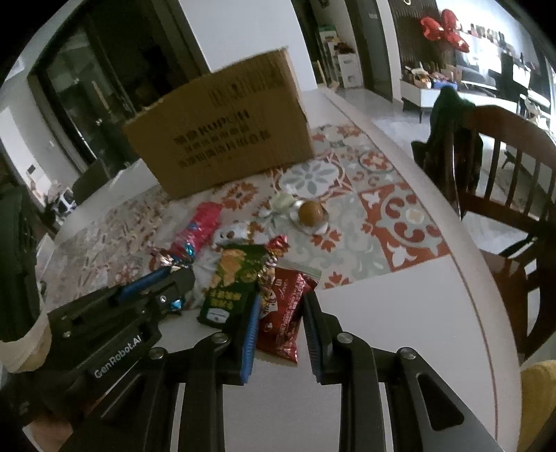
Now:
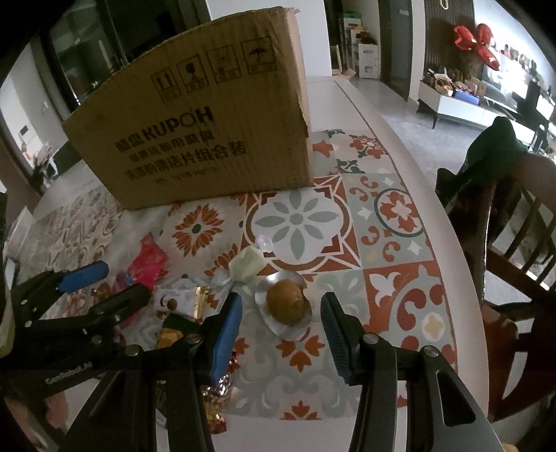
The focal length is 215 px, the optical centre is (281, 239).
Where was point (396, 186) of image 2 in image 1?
[372, 149]
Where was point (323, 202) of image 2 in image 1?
[324, 165]
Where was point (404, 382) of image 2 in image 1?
[405, 250]
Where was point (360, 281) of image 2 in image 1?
[356, 198]
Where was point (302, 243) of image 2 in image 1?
[315, 187]
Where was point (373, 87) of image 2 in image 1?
[358, 95]
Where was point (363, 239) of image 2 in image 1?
[354, 178]
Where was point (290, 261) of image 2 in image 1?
[309, 196]
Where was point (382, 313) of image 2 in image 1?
[375, 211]
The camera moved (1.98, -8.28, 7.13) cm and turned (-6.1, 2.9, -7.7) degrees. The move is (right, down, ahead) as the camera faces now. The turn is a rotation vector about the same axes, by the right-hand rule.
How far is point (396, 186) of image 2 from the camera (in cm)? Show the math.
In image 1: (372, 149)
Lens distortion: too large to triangulate
Depth ≈ 17.6 cm
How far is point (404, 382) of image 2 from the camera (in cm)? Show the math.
In image 1: (405, 250)
Lens distortion: too large to triangulate
Depth ≈ 9.3 cm
